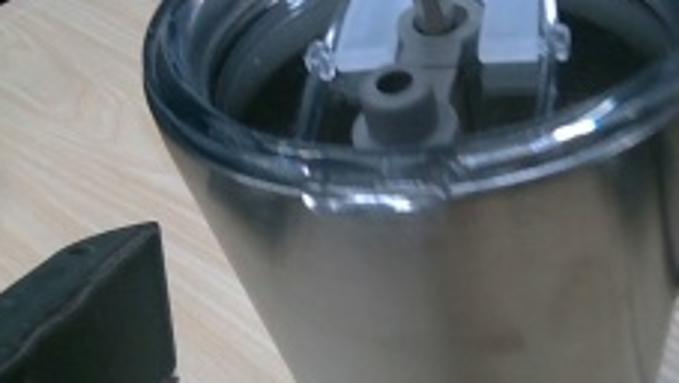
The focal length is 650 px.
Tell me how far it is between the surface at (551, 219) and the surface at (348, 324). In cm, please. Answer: 3.7 cm
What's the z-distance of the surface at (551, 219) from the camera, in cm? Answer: 8.1 cm
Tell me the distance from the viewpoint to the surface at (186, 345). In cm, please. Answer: 26.9 cm
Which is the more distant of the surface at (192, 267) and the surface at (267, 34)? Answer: the surface at (192, 267)
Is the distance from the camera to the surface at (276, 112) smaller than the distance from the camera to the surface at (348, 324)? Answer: nope
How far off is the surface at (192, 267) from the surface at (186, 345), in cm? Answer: 4.1 cm
